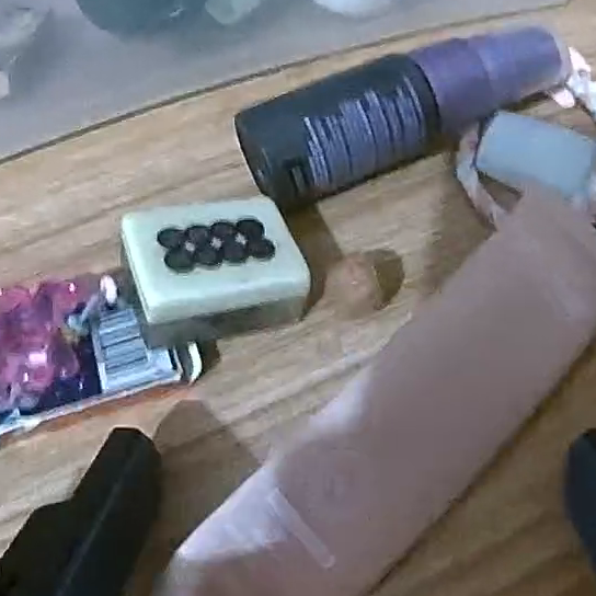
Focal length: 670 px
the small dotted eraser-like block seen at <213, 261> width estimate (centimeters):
3.5
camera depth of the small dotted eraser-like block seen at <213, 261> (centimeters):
13.1
